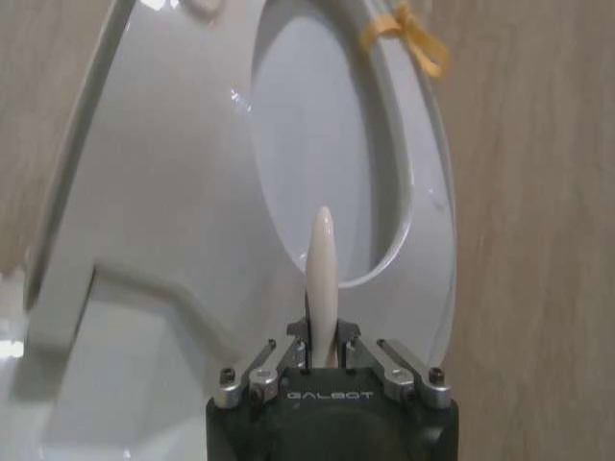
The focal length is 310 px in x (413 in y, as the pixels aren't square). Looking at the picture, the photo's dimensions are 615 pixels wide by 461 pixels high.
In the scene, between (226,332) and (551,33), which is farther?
(551,33)

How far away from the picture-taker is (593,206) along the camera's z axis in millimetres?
530

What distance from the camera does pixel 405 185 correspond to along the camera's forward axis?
14.62 inches

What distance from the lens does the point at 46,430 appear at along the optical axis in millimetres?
197

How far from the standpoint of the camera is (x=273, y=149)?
13.66 inches

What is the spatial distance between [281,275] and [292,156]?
0.441 feet

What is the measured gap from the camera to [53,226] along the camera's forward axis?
193 mm

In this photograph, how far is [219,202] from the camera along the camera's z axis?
0.232 metres

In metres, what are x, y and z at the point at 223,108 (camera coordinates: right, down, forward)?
(-0.065, -0.070, 0.230)

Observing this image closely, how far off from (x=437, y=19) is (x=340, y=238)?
0.847 metres

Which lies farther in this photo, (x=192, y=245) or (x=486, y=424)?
(x=486, y=424)

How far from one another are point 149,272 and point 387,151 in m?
0.292

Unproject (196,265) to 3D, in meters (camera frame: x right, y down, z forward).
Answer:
(-0.086, 0.018, 0.233)

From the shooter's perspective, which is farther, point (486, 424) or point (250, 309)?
point (486, 424)

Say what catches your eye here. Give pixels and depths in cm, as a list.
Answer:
- toilet brush (323, 279): 18.8 cm

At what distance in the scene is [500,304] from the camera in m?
0.604

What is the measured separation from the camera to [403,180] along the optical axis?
375 mm

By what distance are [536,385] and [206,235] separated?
0.580 metres
